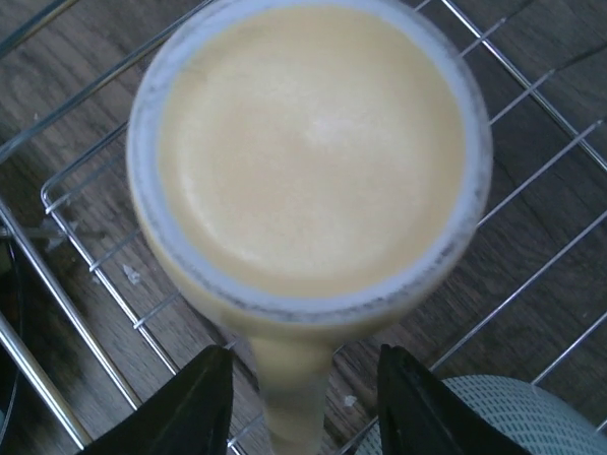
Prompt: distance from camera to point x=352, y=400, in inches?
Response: 7.1 in or so.

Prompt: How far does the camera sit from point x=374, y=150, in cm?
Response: Approximately 5.9 cm.

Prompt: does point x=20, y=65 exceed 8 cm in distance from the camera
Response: yes

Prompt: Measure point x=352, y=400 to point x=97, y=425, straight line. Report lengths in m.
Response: Looks like 0.115 m.

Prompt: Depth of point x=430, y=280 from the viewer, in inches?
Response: It's about 2.3 in away.

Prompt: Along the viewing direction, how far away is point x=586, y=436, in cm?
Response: Approximately 13.0 cm.

